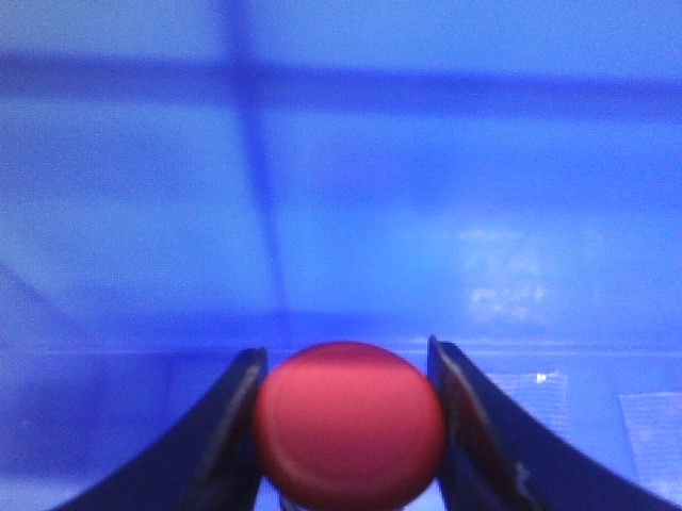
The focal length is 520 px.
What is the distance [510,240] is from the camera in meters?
0.113

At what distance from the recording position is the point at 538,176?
3.61 inches

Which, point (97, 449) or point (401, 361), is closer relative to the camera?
point (401, 361)

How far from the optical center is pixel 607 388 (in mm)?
167

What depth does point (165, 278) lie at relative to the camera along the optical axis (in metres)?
0.127

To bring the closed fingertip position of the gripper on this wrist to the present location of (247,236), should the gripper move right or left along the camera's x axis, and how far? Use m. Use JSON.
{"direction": "left", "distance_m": 0.022}

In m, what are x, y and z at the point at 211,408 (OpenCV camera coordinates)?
(-0.021, 0.027, 0.088)

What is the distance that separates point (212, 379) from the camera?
16.4 centimetres

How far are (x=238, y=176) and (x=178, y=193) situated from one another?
0.041 ft

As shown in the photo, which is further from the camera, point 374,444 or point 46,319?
point 46,319

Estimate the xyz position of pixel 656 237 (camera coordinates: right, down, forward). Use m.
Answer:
(0.068, -0.001, 0.112)

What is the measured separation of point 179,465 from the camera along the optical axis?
0.236ft

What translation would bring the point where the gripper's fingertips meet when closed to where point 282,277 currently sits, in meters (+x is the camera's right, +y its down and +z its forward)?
(-0.016, -0.024, 0.010)

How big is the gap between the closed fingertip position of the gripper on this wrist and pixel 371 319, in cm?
4.1

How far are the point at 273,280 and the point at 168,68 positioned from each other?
0.066 m

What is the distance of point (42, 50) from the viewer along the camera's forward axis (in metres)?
0.071

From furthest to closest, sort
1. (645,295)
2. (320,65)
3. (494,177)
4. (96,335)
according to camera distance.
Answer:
(96,335) > (645,295) > (494,177) > (320,65)

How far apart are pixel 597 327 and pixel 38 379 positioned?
16.9cm

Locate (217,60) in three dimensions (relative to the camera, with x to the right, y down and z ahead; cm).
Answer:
(-1.6, -2.4, 7.0)

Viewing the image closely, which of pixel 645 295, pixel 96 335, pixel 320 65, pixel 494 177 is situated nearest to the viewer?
pixel 320 65

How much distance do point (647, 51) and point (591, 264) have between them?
65mm

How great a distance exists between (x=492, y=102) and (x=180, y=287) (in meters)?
0.089

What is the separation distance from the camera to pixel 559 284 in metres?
0.134

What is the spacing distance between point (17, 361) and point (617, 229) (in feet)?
0.553

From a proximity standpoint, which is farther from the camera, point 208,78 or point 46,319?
point 46,319

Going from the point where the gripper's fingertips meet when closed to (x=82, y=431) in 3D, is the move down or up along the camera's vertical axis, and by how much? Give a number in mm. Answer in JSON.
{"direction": "down", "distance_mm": 21}

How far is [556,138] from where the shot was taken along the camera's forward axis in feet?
0.273
